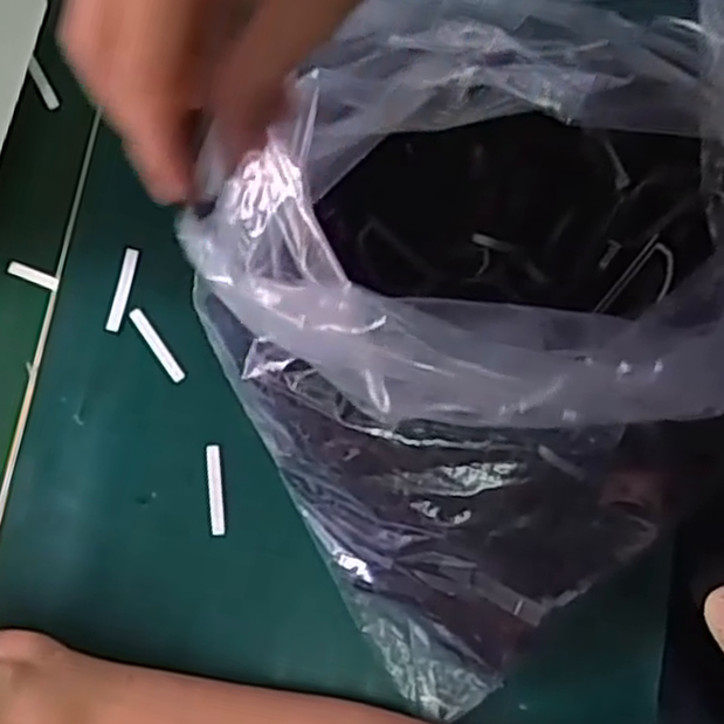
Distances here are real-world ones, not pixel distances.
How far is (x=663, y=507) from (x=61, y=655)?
10.79 inches

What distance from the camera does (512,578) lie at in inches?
14.95

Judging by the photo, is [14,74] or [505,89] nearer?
[505,89]

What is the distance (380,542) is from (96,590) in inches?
5.84

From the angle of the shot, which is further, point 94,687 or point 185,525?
point 185,525

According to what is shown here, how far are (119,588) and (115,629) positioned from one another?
20mm

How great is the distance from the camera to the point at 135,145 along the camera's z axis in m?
0.263

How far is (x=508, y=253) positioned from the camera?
432mm

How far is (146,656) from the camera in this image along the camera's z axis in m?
0.409

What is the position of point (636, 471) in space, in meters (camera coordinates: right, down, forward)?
(0.116, 0.047, 0.370)

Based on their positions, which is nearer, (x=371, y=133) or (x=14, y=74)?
(x=371, y=133)

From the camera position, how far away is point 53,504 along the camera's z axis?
428mm

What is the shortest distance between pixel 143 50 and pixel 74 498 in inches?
10.09

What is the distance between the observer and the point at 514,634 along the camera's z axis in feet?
1.281

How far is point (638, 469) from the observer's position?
36.9cm

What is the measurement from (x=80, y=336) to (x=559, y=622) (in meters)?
0.281

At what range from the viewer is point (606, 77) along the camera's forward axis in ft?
1.279

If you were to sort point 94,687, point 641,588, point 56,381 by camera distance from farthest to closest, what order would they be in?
point 56,381
point 641,588
point 94,687

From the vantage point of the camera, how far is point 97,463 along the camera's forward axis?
0.431 metres

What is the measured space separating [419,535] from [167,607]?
0.138 m

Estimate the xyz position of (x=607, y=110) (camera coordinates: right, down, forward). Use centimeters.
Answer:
(10.7, -10.9, 39.6)

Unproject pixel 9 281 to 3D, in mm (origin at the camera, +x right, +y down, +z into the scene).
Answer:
(-193, -44, 465)

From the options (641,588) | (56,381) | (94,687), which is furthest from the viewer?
(56,381)
